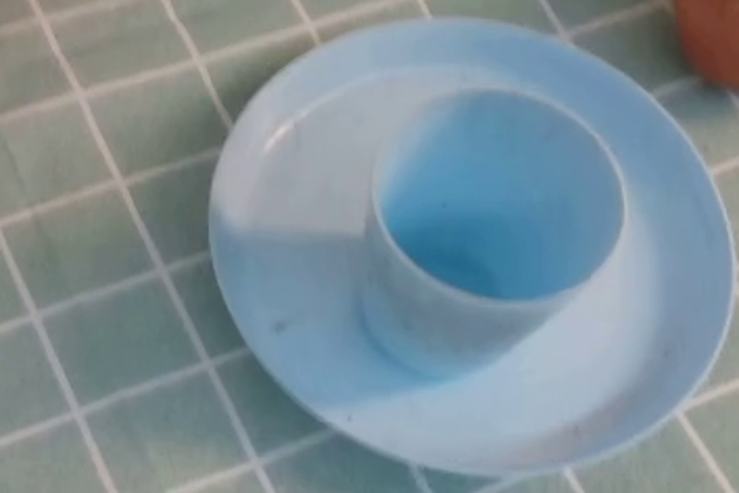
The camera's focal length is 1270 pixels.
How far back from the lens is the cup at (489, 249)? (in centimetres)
44.7
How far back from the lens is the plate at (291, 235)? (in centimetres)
45.7
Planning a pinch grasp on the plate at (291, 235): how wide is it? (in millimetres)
191
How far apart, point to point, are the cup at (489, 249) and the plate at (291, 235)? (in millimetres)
71
